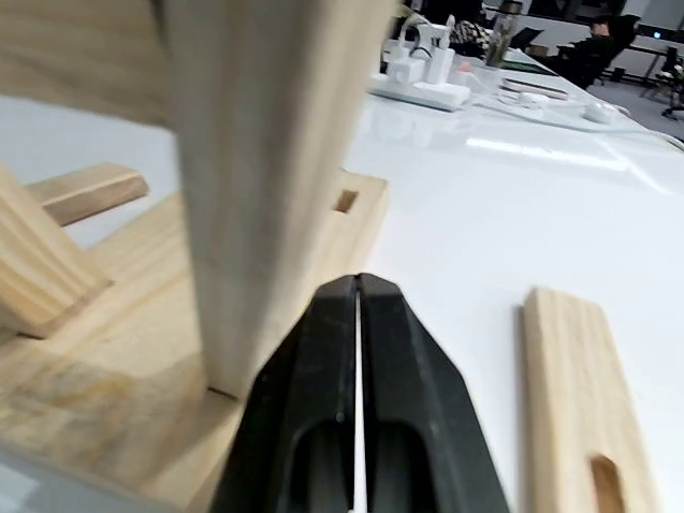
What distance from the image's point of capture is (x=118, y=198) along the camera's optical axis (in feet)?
0.80

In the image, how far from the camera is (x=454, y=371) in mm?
64

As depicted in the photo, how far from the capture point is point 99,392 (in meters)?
0.11

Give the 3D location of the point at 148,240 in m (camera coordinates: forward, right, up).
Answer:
(0.190, -0.111, 0.009)

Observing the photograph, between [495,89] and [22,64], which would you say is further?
[495,89]

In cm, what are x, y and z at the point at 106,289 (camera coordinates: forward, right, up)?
(15.6, -11.2, -1.6)

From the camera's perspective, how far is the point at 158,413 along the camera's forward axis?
10.9 cm

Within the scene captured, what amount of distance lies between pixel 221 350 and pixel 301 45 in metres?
0.08

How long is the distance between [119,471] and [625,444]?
0.17m

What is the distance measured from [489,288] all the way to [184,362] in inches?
6.96

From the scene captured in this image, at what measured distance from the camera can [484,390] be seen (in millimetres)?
147

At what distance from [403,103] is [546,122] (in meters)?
0.26

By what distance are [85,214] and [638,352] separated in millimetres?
354

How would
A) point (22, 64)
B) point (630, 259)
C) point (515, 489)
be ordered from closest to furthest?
point (22, 64) < point (515, 489) < point (630, 259)

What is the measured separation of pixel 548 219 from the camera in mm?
296

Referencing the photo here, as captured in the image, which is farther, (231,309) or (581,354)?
(581,354)

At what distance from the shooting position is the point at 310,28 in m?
0.04

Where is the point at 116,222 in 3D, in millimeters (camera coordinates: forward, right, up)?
(232, -158, 23)

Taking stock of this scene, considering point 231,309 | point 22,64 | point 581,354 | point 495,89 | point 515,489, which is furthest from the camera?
point 495,89

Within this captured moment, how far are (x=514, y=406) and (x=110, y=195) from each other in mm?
283

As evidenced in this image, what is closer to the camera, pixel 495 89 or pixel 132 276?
pixel 132 276

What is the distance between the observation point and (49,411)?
0.11m

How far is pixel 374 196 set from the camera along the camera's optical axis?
9.61 inches
